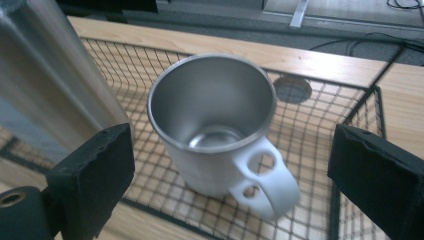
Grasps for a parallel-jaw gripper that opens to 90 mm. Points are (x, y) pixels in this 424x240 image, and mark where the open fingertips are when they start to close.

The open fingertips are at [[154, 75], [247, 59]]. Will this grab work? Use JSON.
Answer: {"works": false, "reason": "misses"}

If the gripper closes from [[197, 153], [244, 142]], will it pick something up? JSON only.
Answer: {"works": false, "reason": "too_narrow"}

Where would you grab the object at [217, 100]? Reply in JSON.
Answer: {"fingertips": [[157, 161], [283, 134]]}

